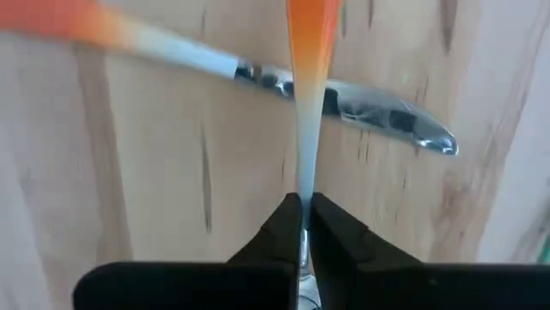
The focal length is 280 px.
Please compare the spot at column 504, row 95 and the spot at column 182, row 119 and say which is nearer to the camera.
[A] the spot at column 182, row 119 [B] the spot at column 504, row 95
A

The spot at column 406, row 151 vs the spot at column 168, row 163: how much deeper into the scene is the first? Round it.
0.02 m.

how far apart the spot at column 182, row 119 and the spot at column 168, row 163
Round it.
0.02 m.

